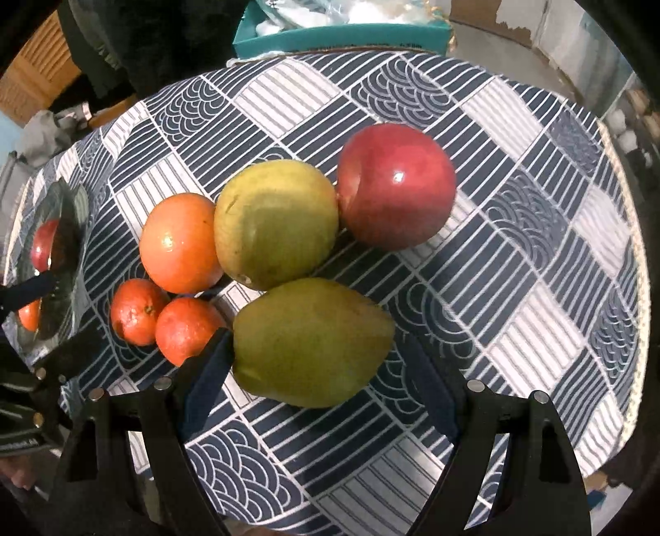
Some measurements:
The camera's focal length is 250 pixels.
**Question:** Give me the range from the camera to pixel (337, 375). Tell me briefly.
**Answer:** 9.5 centimetres or so.

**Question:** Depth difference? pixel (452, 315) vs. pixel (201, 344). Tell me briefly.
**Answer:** My estimate is 2.1 centimetres.

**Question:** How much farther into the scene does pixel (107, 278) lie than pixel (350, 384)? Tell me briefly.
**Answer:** It's 6.9 centimetres farther away.

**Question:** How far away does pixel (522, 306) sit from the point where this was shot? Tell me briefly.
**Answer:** Estimated at 13.6 centimetres.

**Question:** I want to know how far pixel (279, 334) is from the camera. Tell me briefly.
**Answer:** 9.6 centimetres from the camera.

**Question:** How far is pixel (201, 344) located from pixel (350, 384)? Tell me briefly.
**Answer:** Roughly 8.2 centimetres in a straight line.

